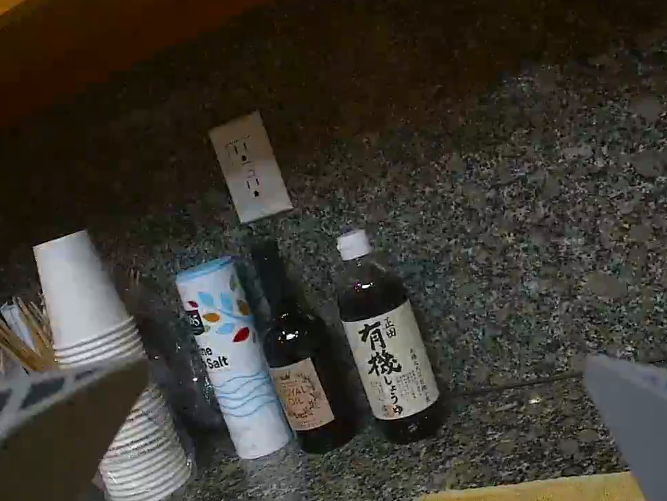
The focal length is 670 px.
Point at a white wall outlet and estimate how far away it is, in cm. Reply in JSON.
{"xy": [243, 151], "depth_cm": 73.6}
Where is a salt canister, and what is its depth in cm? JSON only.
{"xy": [213, 304], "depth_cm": 70.2}
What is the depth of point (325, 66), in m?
0.69
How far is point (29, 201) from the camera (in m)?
0.86
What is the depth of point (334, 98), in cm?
68.9
